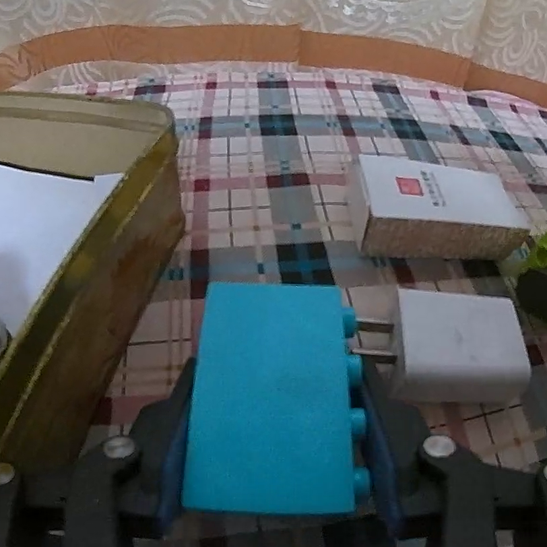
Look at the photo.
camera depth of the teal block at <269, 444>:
3 inches
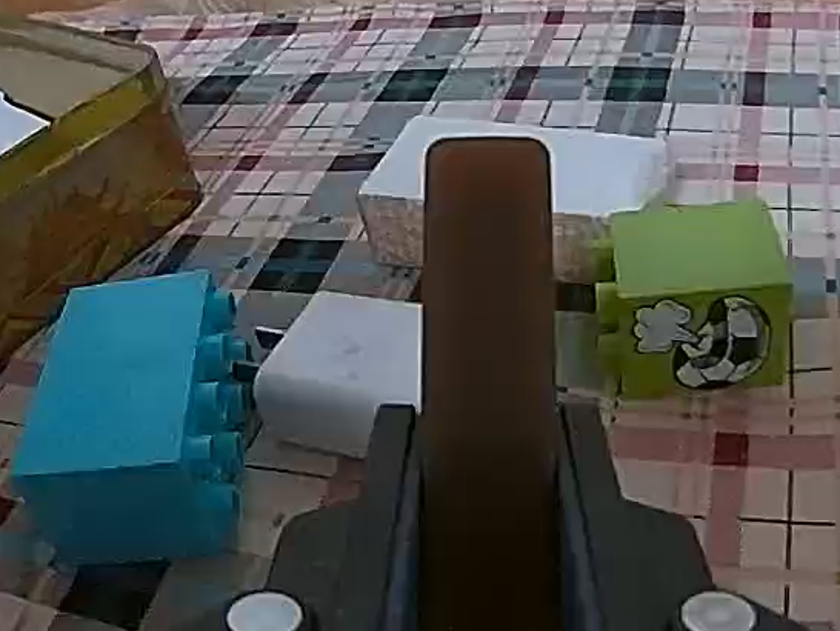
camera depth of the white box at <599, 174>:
10 inches
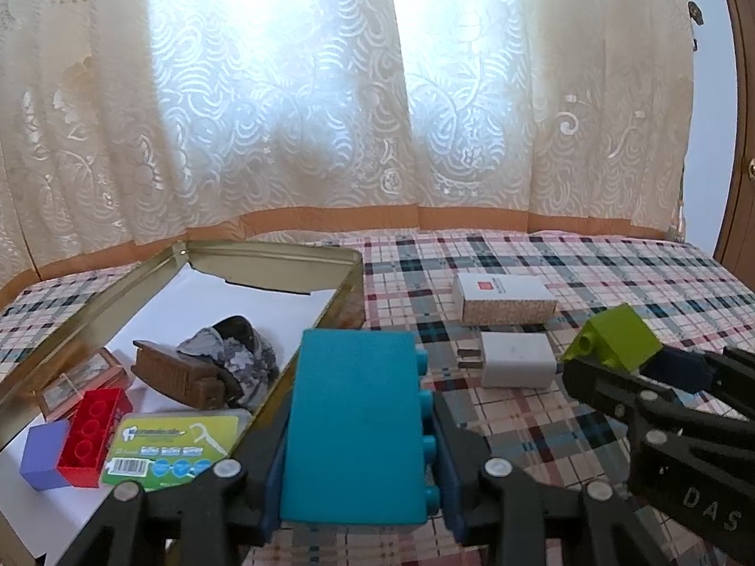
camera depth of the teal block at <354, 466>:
3 inches
